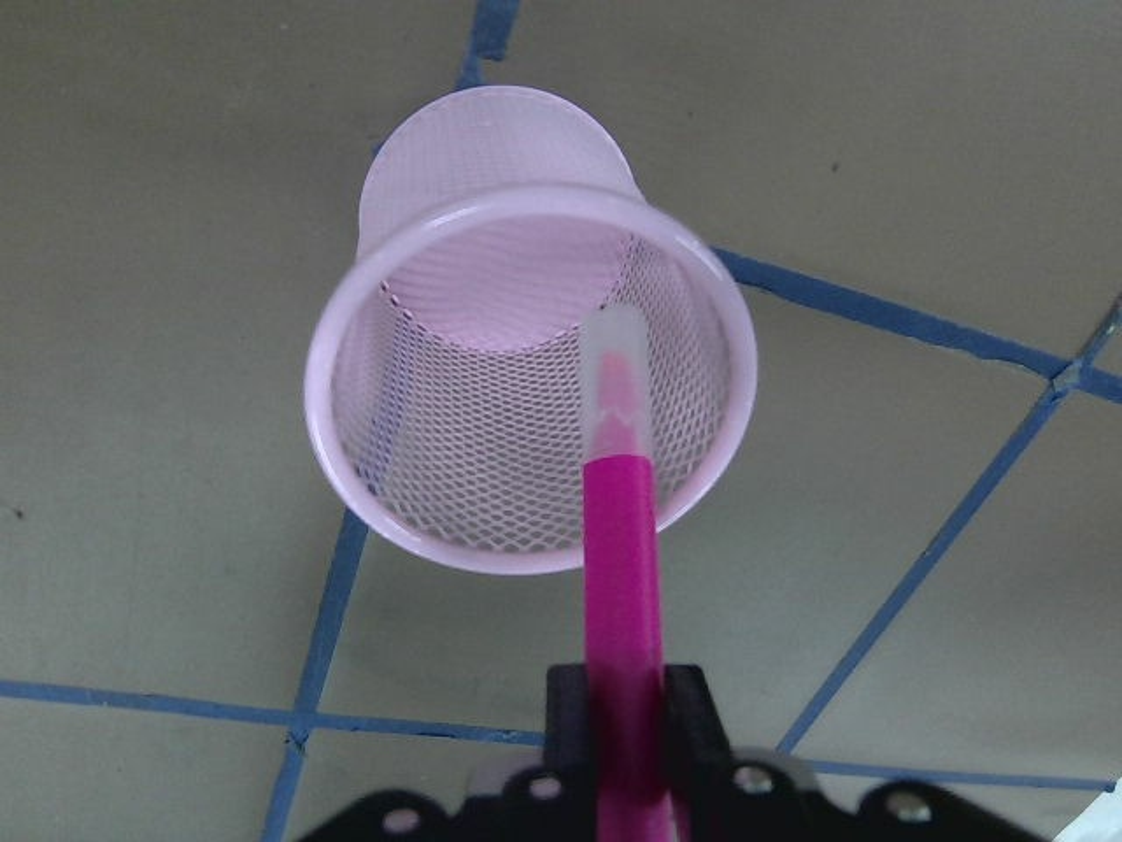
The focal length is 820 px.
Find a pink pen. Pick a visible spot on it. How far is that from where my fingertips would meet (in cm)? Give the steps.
Where the fingertips would meet: at (624, 714), depth ≈ 16.0 cm
Pink pen: at (623, 527), depth ≈ 15.4 cm
Ahead = object depth - fingertip depth = 15.4 - 16.0 = -0.6 cm
Right of the fingertips ≈ -0.1 cm
Down from the fingertips ≈ -3.8 cm
Straight-line distance = √(ahead² + right² + down²) = √((-0.6)² + (-0.1)² + (-3.8)²) = 3.8 cm
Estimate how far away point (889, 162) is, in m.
0.25
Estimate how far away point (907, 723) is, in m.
0.42
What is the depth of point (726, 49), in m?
0.22
